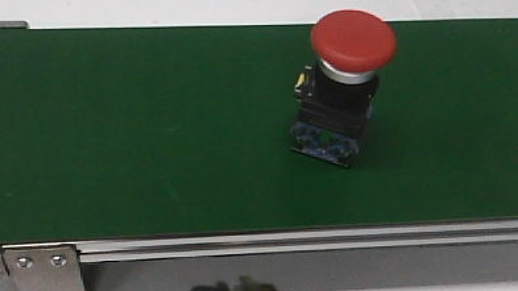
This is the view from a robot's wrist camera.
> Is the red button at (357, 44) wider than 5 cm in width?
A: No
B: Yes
A: No
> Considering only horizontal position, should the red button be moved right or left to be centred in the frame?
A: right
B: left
B: left
